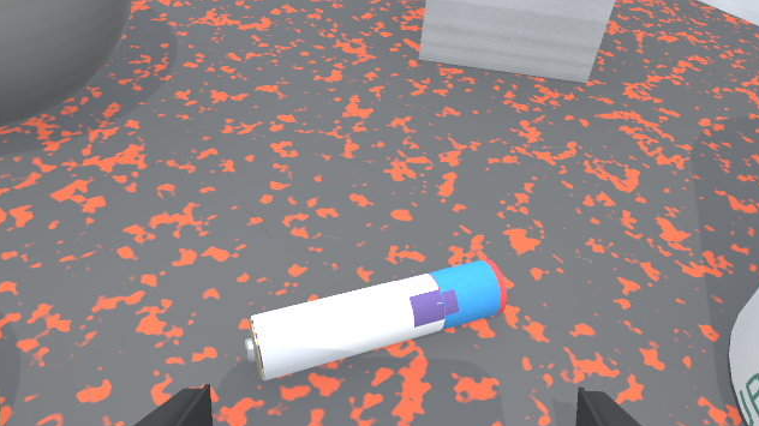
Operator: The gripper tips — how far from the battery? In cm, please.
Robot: 1.6 centimeters.
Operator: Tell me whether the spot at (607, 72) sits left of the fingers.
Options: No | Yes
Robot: No
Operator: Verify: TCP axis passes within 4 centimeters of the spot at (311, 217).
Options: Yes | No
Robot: Yes
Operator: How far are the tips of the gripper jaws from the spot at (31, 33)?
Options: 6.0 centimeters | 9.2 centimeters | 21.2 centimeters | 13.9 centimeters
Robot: 9.2 centimeters
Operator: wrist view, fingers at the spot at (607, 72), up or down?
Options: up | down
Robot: up
